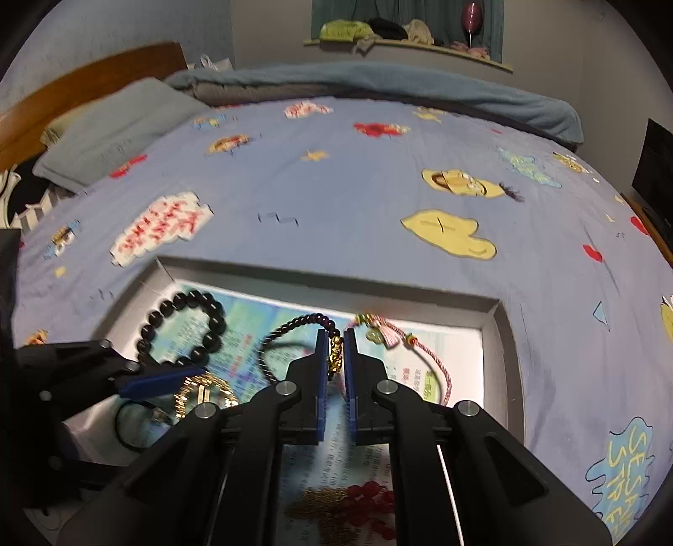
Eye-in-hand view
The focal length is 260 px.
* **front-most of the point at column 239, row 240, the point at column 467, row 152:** The point at column 239, row 240
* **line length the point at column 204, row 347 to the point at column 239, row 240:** 0.128 m
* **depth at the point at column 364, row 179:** 0.335 m
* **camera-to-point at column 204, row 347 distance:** 0.167 m
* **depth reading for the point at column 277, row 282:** 0.186 m
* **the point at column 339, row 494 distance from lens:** 0.102 m
